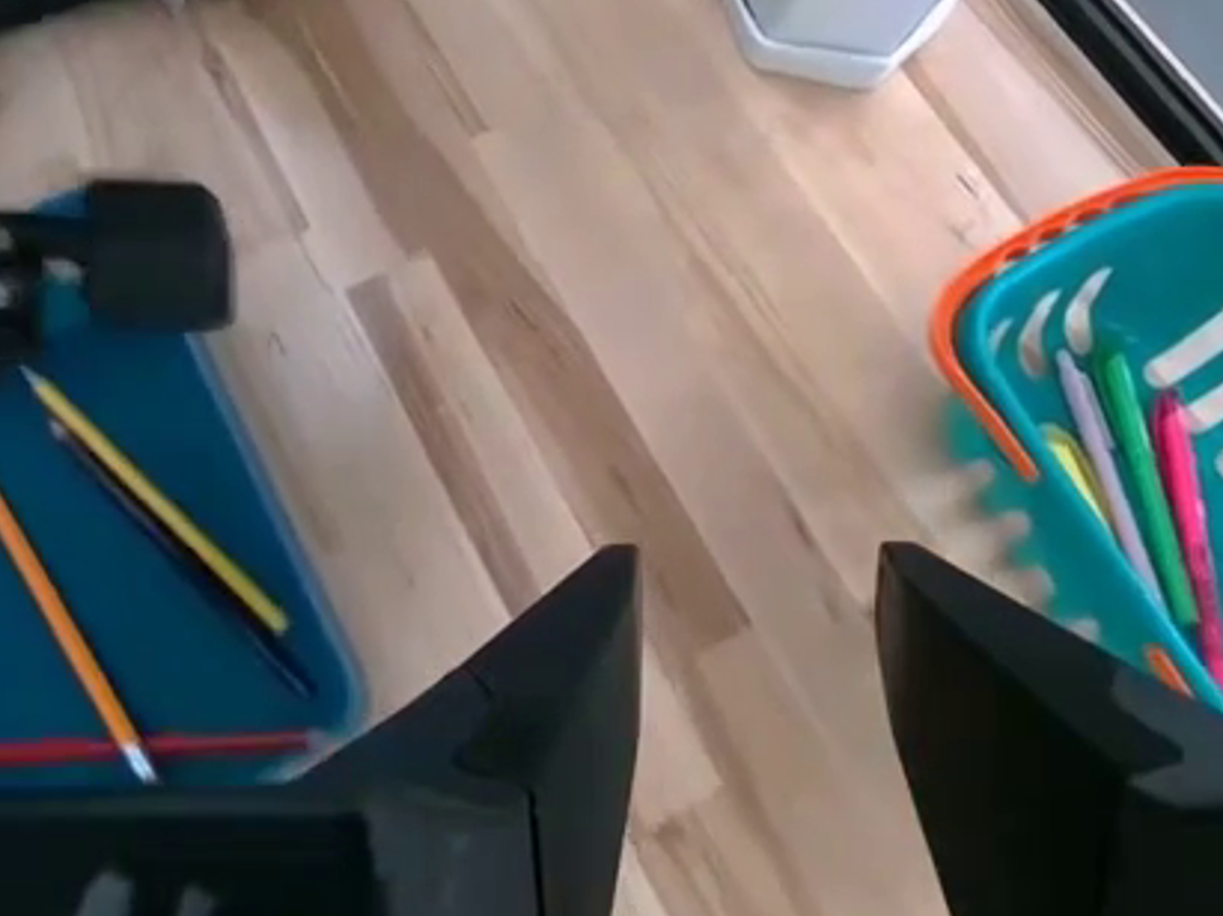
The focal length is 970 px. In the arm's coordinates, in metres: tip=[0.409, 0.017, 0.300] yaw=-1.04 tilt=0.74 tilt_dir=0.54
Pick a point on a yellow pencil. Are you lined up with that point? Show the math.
Yellow pencil: at (49, 391)
Where the gripper would land if lowered vertically: (708, 744)
Offset right in the image: about -0.297 m
Offset up in the image: about 0.150 m
Image right, in the arm's axes = (cos(yaw), sin(yaw)) = (cos(-1.04), sin(-1.04)) = (0.506, -0.862)
Image up, in the arm's axes = (-sin(yaw), cos(yaw)) = (0.862, 0.506)
Move = offset right * image right + offset up * image up = -0.297 * (0.506, -0.862) + 0.150 * (0.862, 0.506) = (-0.021, 0.332) m
New position = tip + move = (0.409, 0.017) + (-0.021, 0.332) = (0.388, 0.349) m
Distance to move = sqrt((-0.021)^2 + 0.332^2) = 0.333 m
Lined up (within 0.02 m)? 0.333 >= 0.02, so no
